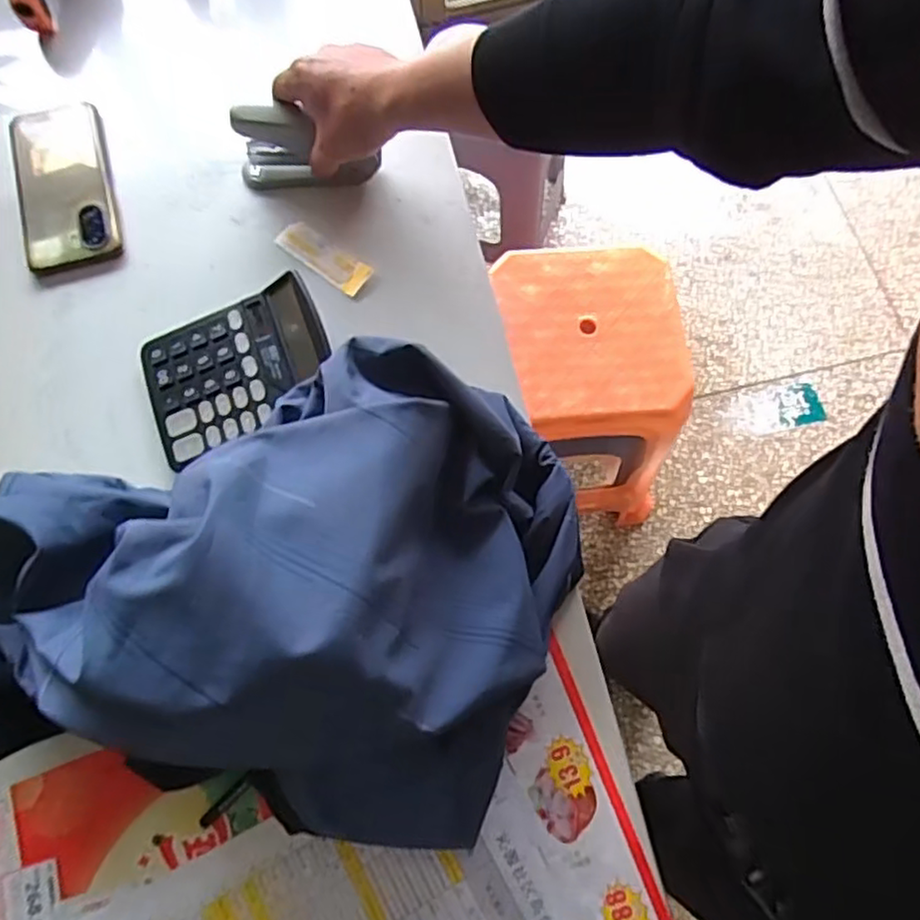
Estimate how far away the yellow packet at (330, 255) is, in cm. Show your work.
Edges: (281, 231), (365, 287)
True size parallel to the image plane ≈ 8.6 cm
Size in pixels = √((365 − 281)² + (287 − 231)²) = 101 px
Focal length ≈ 660 px
Distance from the camera = focal length × true size / size in pixels = 660 × 8.6 / 101 = 56.2 cm
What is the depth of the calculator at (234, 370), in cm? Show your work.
Edges: (152, 412), (322, 326)
True size parallel to the image plane ≈ 14.6 cm
Size in pixels = √((322 − 152)² + (412 − 326)²) = 191 px
Distance from the camera = focal length × true size / size in pixels = 660 × 14.6 / 191 = 50.5 cm
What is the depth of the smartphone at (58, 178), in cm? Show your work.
Edges: (50, 108), (78, 266)
True size parallel to the image plane ≈ 13.9 cm
Size in pixels = √((78 − 50)² + (266 − 108)²) = 160 px
Distance from the camera = focal length × true size / size in pixels = 660 × 13.9 / 160 = 57.3 cm
